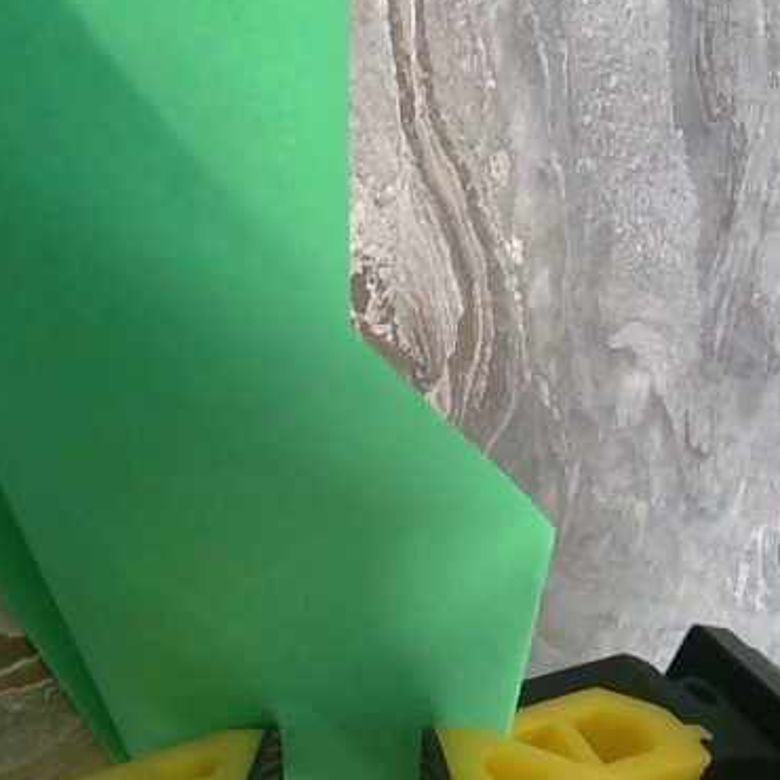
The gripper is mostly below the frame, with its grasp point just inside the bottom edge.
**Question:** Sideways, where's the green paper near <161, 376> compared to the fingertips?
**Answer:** left 1.7 centimetres

